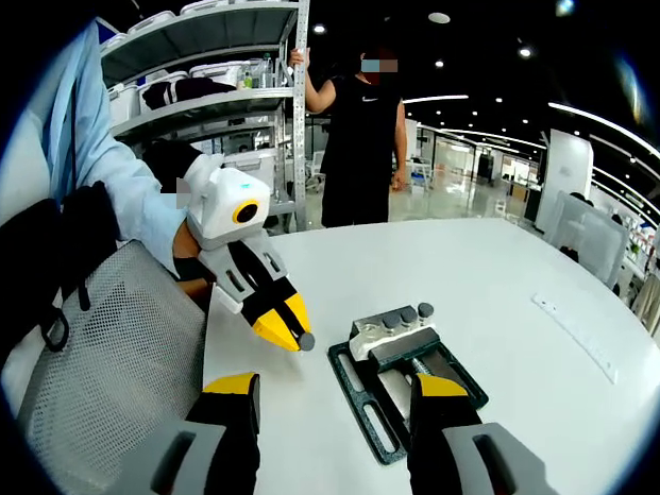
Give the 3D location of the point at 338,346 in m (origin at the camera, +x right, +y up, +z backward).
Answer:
(0.009, -0.115, -0.242)

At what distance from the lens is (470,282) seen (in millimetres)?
370

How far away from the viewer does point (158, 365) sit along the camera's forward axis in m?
0.185

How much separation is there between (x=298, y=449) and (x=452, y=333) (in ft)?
0.796

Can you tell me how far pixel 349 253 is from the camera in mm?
471

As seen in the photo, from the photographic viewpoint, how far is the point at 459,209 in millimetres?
3298

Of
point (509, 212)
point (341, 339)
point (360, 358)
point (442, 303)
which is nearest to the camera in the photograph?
point (360, 358)

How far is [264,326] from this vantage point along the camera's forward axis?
0.607 feet

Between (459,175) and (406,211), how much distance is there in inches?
123.79

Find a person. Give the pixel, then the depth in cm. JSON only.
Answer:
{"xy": [365, 123], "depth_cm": 97.8}

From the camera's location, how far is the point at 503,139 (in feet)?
13.403

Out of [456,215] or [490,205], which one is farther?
[490,205]

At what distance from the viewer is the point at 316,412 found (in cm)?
17.2

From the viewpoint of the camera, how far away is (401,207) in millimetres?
3267

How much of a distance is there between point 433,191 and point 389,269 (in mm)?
4524

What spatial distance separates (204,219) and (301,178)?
0.866 meters

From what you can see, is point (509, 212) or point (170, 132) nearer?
point (170, 132)

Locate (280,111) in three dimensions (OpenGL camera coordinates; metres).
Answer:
(-0.328, 0.898, -1.248)
